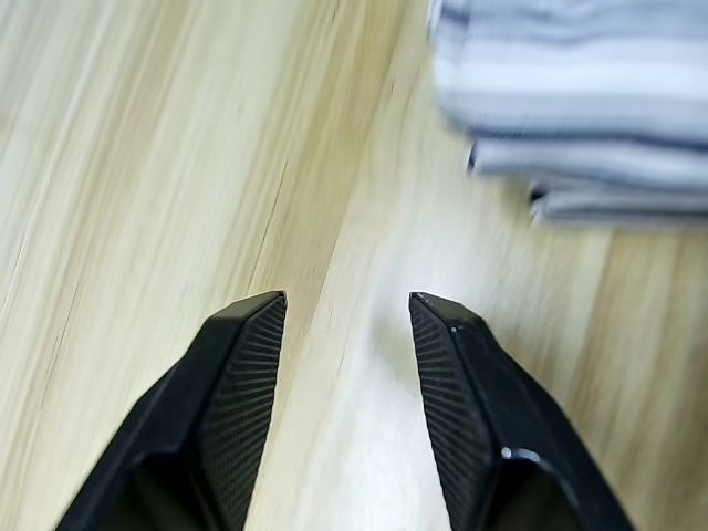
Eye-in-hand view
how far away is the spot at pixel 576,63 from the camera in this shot 10.2 centimeters
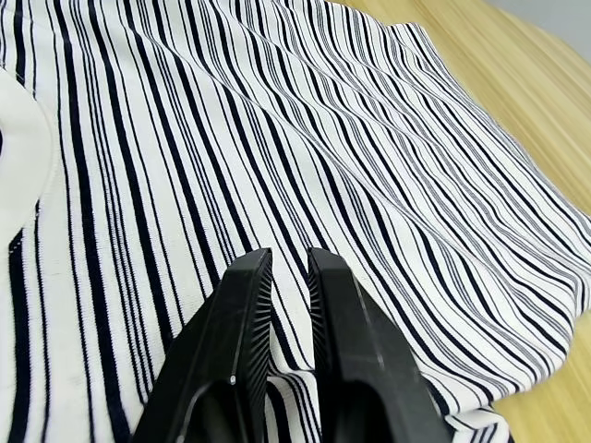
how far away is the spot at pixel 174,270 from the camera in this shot 11.9 centimeters
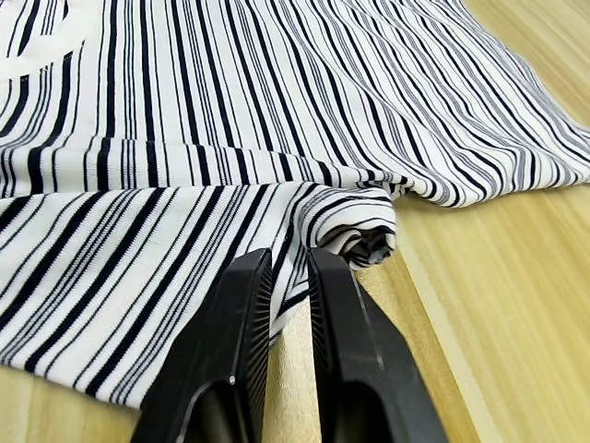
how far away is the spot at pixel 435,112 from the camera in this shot 19.8 centimeters
